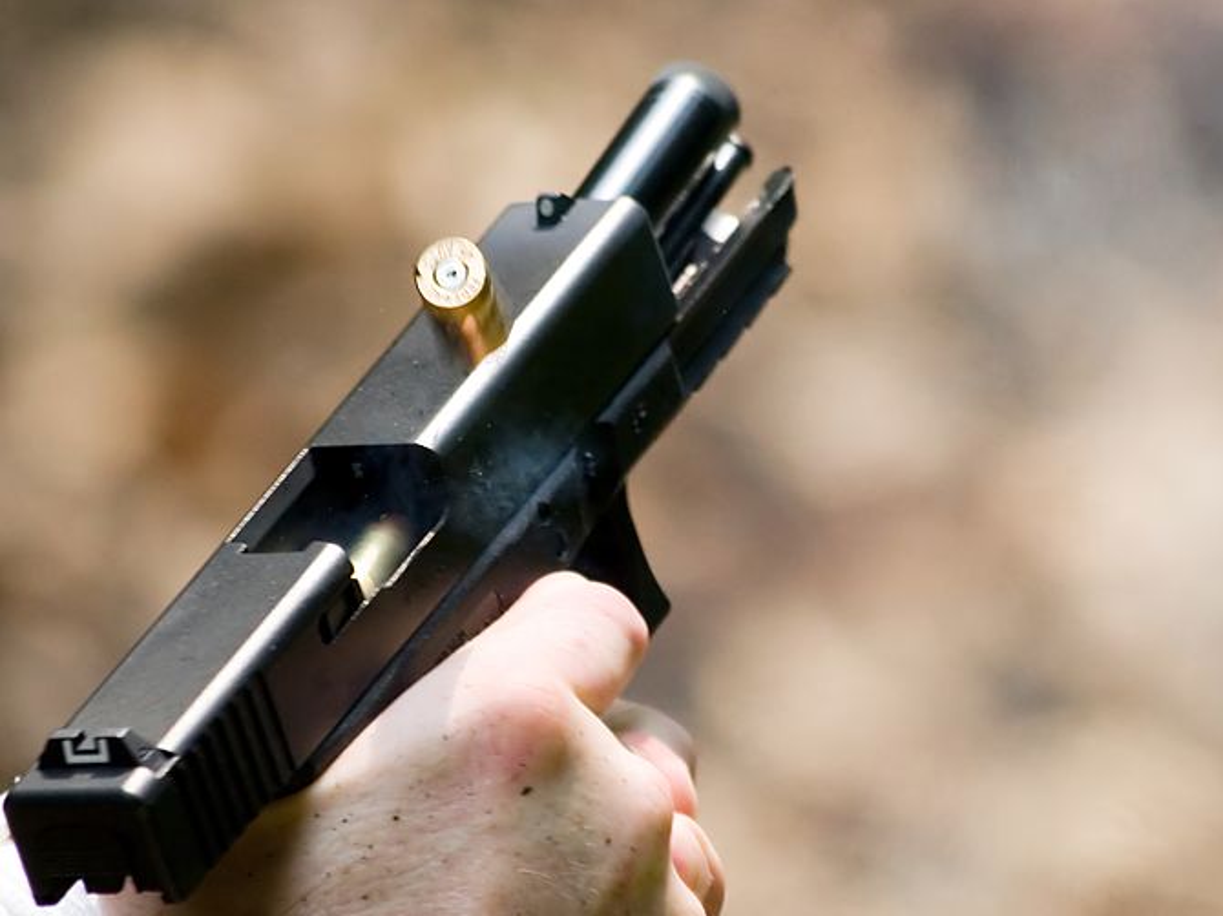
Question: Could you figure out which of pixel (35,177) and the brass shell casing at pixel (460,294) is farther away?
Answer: pixel (35,177)

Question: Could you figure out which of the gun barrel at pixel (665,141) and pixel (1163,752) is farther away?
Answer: pixel (1163,752)

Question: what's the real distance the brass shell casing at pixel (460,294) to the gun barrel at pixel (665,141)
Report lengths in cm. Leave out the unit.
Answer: 7.1

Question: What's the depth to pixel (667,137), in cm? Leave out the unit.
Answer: 44.9

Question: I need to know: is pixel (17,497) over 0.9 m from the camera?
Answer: No.

